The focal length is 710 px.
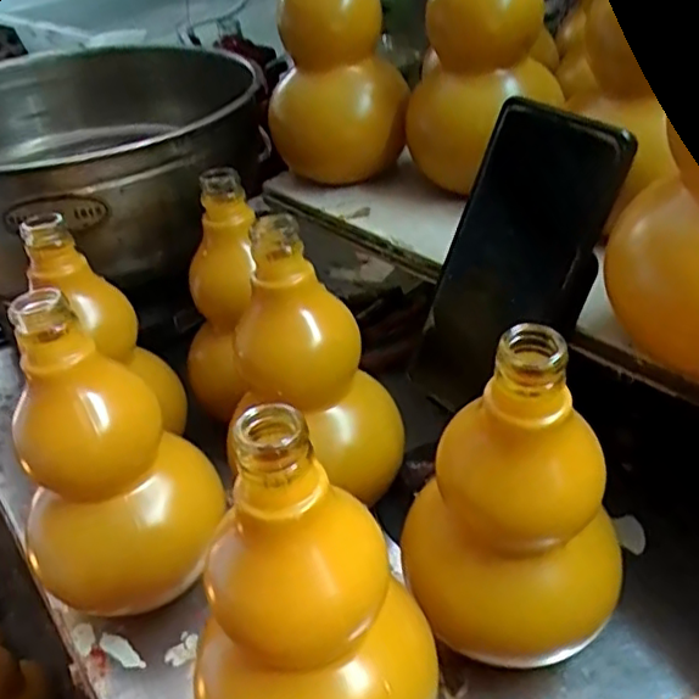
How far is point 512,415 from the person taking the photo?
0.266 m

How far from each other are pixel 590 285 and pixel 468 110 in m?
0.166

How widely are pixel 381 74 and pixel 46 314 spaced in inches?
11.37

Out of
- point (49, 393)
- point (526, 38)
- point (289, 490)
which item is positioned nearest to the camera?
point (289, 490)

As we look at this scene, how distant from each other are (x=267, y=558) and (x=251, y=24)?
657mm

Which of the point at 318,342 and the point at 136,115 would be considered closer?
the point at 318,342

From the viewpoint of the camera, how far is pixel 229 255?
44.9 cm

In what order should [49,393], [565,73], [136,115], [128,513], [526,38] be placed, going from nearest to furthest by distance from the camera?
[49,393] < [128,513] < [526,38] < [565,73] < [136,115]

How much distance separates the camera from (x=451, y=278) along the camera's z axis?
0.396 m

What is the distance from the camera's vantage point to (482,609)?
325mm

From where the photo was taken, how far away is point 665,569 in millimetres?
379

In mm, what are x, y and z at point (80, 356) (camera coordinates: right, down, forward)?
(-123, 3, 324)

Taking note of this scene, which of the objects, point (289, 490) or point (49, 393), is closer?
point (289, 490)

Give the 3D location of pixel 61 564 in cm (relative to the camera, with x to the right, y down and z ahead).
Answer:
(-14.8, 11.0, 36.4)

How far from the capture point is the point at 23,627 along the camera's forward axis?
37.95 inches

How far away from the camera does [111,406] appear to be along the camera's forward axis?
12.98 inches

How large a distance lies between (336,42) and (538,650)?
1.258 feet

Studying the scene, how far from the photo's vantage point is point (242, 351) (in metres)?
0.372

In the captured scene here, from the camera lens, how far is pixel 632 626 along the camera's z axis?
354mm

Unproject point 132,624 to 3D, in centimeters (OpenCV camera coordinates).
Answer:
(-11.7, 14.7, 38.1)

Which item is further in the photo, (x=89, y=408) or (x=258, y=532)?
(x=89, y=408)

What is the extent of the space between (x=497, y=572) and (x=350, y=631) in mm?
87

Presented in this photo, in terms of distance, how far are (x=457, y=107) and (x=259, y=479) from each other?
1.002 feet
